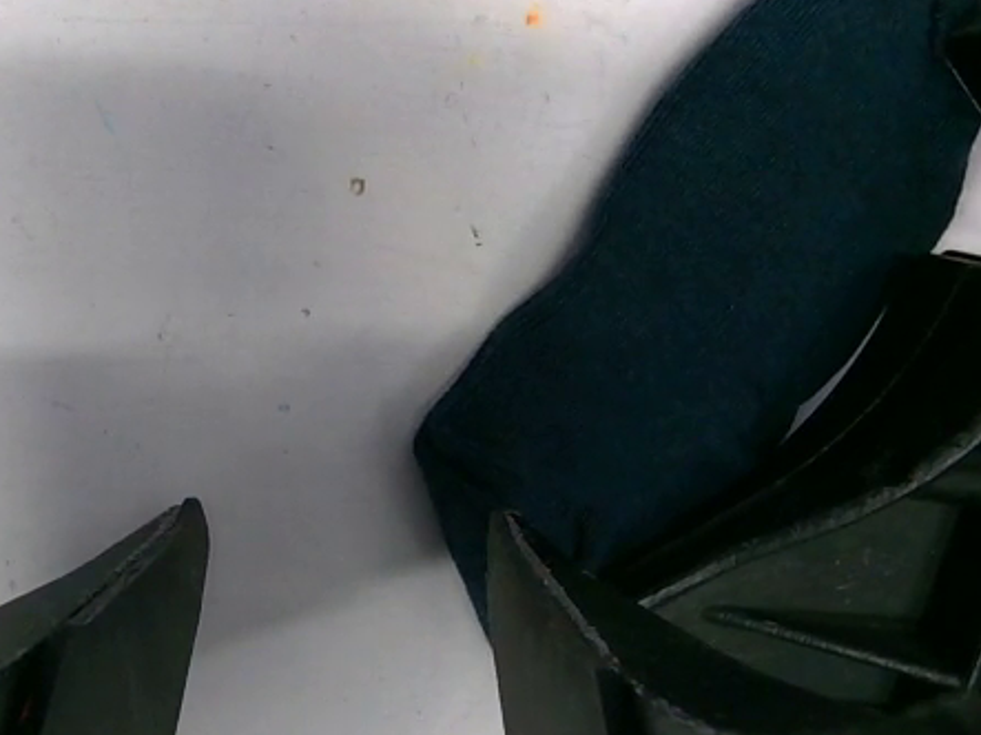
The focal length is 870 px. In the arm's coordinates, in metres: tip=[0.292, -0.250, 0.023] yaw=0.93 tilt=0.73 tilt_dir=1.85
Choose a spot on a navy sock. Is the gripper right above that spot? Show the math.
Navy sock: at (800, 162)
Going straight down, the gripper lands at: (307, 497)
Gap right in the picture: about 0.102 m
Gap up in the picture: about 0.060 m
Picture right, in the arm's axes = (cos(yaw), sin(yaw)) = (cos(0.93), sin(0.93)) = (0.598, 0.802)
Picture up, in the arm's axes = (-sin(yaw), cos(yaw)) = (-0.802, 0.598)
Move = gap right * picture right + gap up * picture up = 0.102 * (0.598, 0.802) + 0.060 * (-0.802, 0.598) = (0.013, 0.118) m
New position = tip + move = (0.292, -0.250) + (0.013, 0.118) = (0.305, -0.132) m
Length of the move = sqrt(0.013^2 + 0.118^2) = 0.119 m
Lined up (within 0.02 m)? 0.119 >= 0.02, so no
